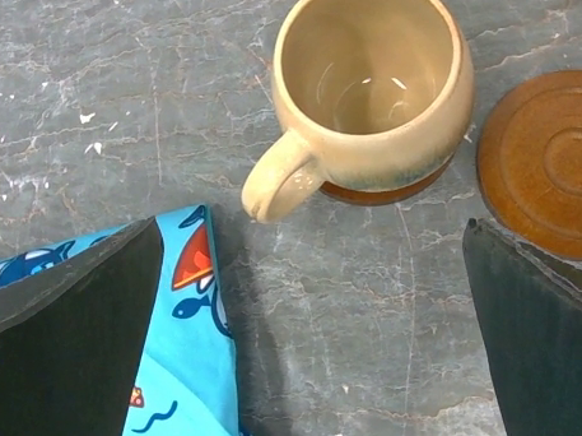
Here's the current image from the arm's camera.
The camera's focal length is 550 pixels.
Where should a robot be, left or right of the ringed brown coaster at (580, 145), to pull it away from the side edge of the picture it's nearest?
left
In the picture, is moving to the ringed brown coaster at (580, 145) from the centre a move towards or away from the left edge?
away from
